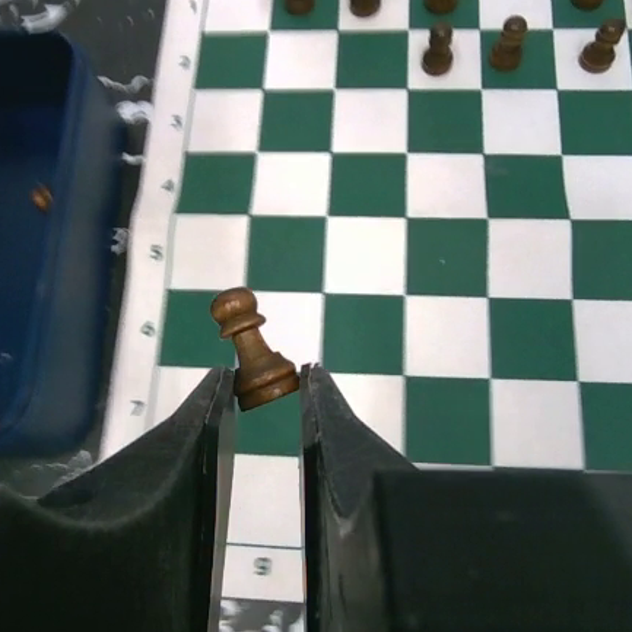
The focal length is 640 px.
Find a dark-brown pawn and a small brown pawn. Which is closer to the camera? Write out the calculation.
Dark-brown pawn: pixel (597, 57), depth ≈ 30.9 cm
Small brown pawn: pixel (266, 378), depth ≈ 13.9 cm
Depths: 13.9 < 30.9
Closer to the camera: small brown pawn
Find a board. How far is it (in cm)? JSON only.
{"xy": [559, 248], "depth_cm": 28.7}
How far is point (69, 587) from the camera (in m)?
0.044
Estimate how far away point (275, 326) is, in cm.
28.8
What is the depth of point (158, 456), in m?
0.089
